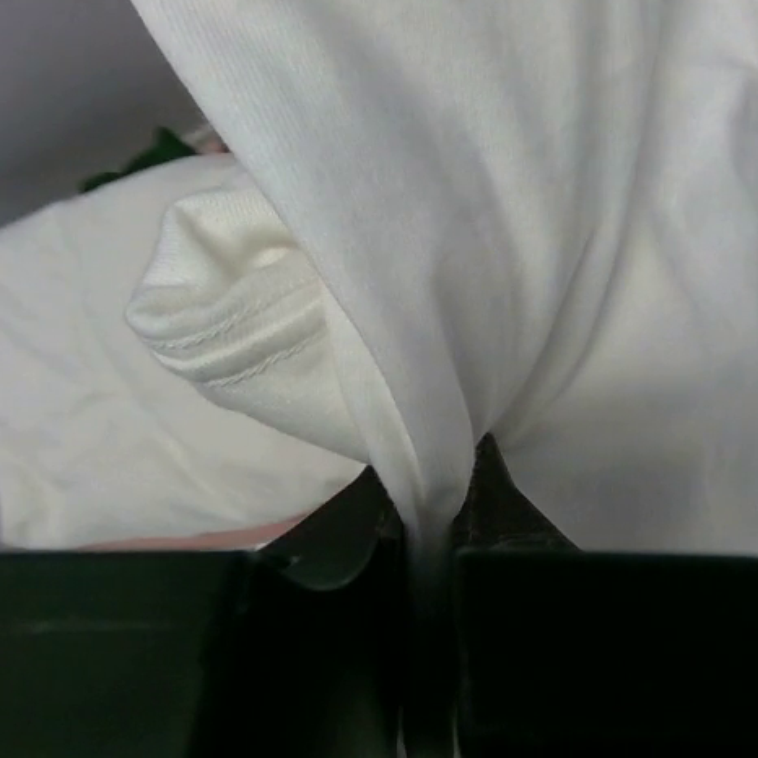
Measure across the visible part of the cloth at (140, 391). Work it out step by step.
Physical size ≈ 18.5 cm
Opposite edges: (70, 201), (192, 533)
Size in pixels = √((192 − 70)² + (533 − 201)²) = 354 px
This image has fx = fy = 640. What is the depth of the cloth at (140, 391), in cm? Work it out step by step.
Depth = focal length × physical size ÷ size in pixels = 640 × 18.5 ÷ 354 = 33.4 cm
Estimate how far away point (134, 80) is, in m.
0.35
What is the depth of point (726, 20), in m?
0.22
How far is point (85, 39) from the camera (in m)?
0.31
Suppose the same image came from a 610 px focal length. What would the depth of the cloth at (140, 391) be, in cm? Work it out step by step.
Depth = focal length × physical size ÷ size in pixels = 610 × 18.5 ÷ 354 = 31.9 cm
